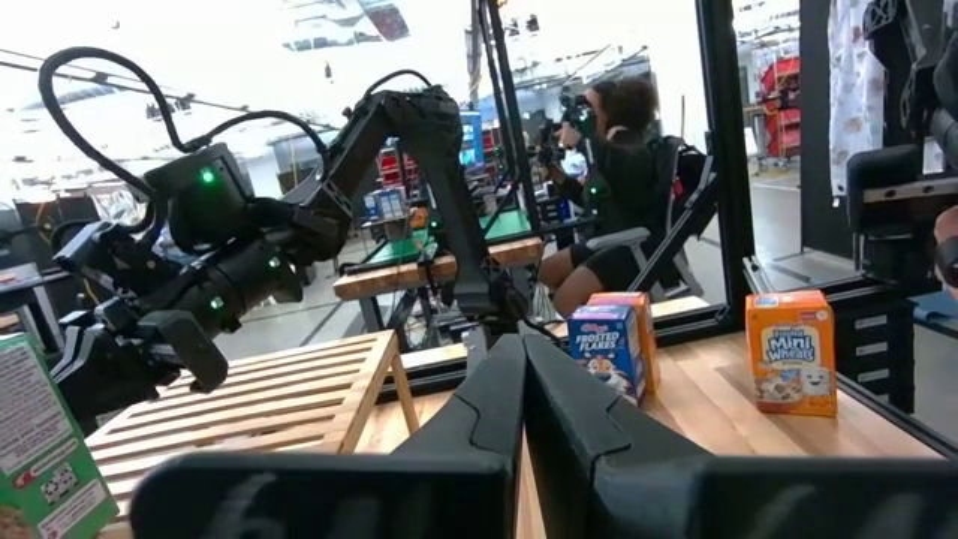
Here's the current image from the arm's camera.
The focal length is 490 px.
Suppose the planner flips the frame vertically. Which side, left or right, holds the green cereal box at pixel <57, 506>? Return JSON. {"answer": "left"}
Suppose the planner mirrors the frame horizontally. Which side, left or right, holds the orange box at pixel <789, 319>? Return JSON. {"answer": "left"}
